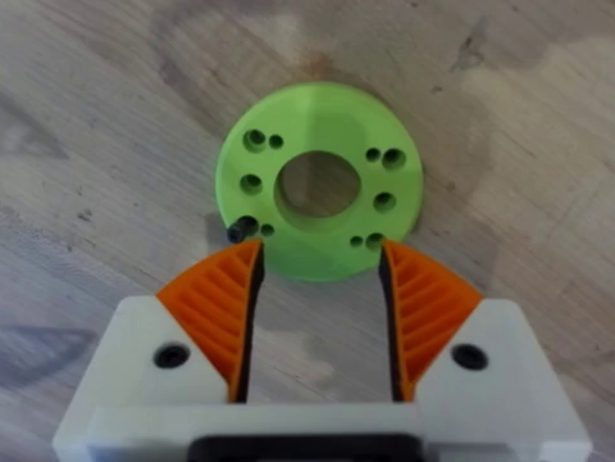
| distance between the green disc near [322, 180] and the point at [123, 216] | 97mm |
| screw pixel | [236, 231] |
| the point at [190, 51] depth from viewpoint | 193mm |
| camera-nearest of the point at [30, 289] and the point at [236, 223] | The point at [236, 223] |
